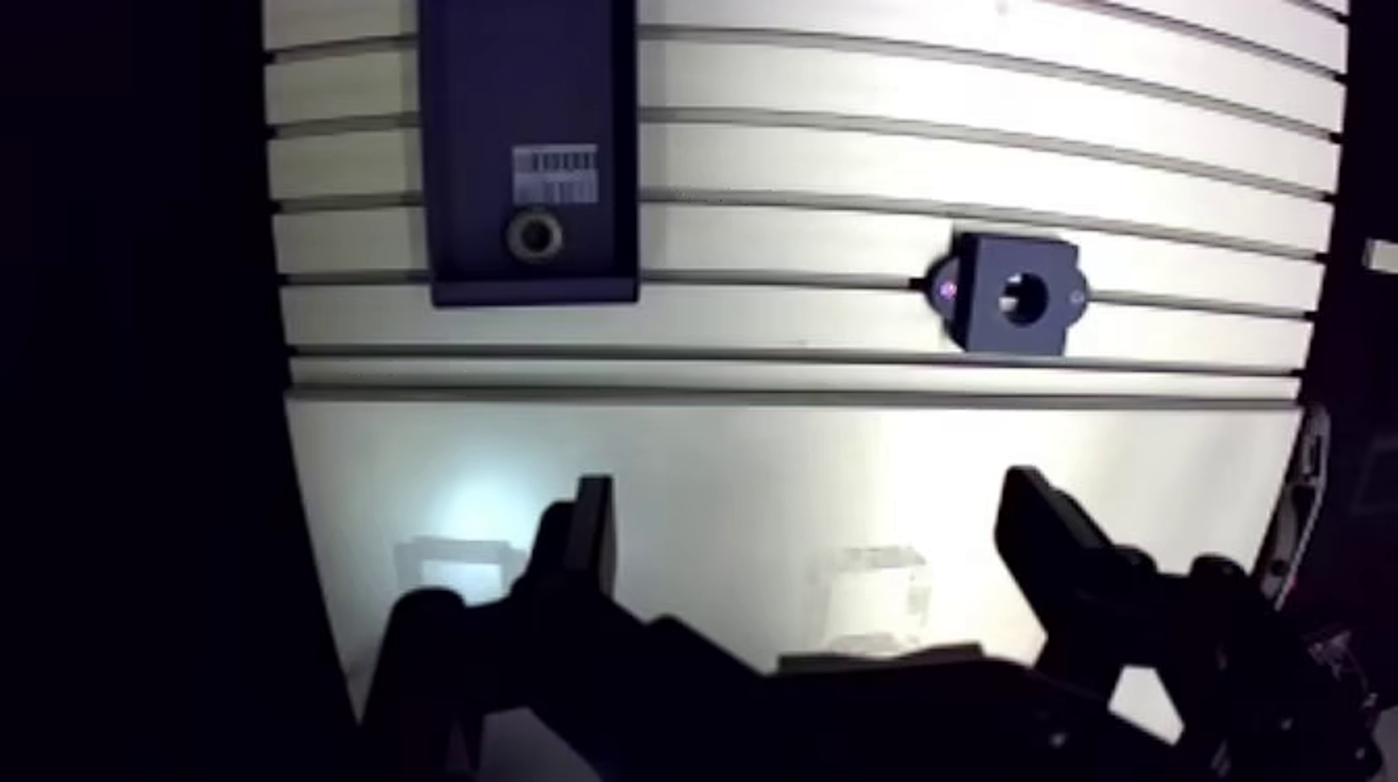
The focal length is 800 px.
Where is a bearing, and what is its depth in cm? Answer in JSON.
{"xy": [535, 236], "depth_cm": 46.8}
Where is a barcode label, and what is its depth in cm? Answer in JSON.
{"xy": [554, 173], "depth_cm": 45.8}
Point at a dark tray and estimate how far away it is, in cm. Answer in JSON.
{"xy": [523, 75], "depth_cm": 43.6}
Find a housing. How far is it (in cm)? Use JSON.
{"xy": [1047, 313], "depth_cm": 47.3}
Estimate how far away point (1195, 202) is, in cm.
46.8
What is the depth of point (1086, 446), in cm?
52.5
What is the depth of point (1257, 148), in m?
0.451
